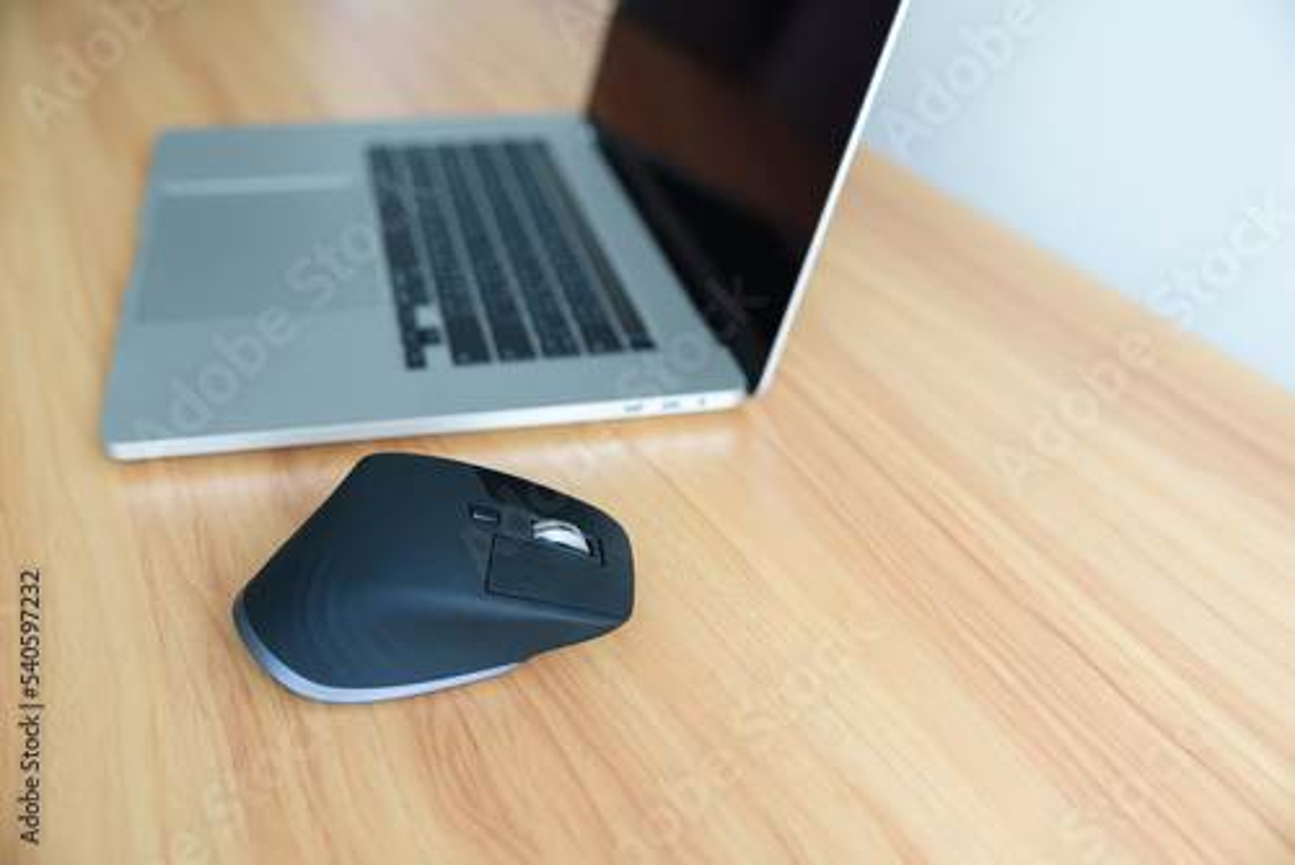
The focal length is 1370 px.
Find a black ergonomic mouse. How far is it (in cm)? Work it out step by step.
Location: (431, 584)
Opposite edges: (234, 615), (628, 547)
Apparent size = √((628 − 234)² + (615 − 547)²) = 400 px
Actual size ≈ 11.7 cm
Depth = focal length × actual size / apparent size = 1370 × 11.7 / 400 = 40.1 cm
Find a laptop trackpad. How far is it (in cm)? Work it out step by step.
Location: (257, 252)
Opposite edges: (148, 262), (379, 244)
Apparent size = √((379 − 148)² + (262 − 244)²) = 232 px
Actual size ≈ 9.4 cm
Depth = focal length × actual size / apparent size = 1370 × 9.4 / 232 = 55.5 cm
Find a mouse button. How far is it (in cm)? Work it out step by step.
Location: (558, 578)
Opposite edges: (490, 560), (633, 599)
Apparent size = √((633 − 490)² + (599 − 560)²) = 148 px
Actual size ≈ 4.5 cm
Depth = focal length × actual size / apparent size = 1370 × 4.5 / 148 = 41.7 cm
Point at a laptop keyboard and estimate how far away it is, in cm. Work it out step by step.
Location: (495, 257)
Opposite edges: (369, 154), (630, 350)
Apparent size = √((630 − 369)² + (350 − 154)²) = 326 px
Actual size ≈ 13.7 cm
Depth = focal length × actual size / apparent size = 1370 × 13.7 / 326 = 57.6 cm
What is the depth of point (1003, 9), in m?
0.665
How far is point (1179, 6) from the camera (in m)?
0.593
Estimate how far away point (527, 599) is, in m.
0.402
